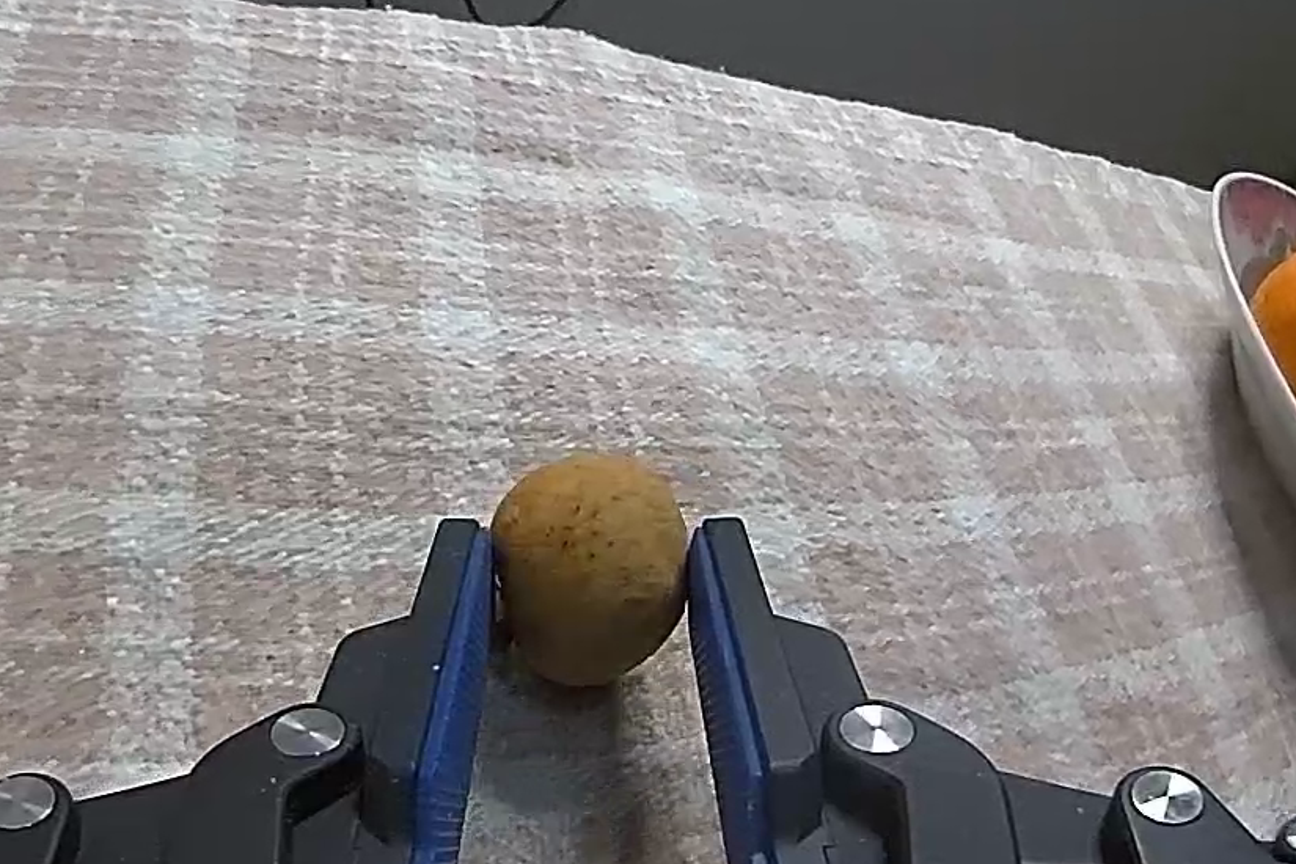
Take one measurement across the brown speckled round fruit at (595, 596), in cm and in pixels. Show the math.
Physical size ≈ 3.2 cm
Edges: (582, 451), (604, 687)
Size in the image = √((604 - 582)² + (687 - 451)²) = 237 px
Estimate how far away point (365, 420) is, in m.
0.144
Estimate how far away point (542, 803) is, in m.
0.115
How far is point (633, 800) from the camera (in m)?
0.119
